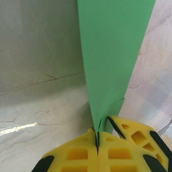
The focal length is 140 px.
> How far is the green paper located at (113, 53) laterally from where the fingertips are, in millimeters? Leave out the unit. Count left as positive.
-13
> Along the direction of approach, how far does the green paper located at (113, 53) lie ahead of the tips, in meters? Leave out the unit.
0.048
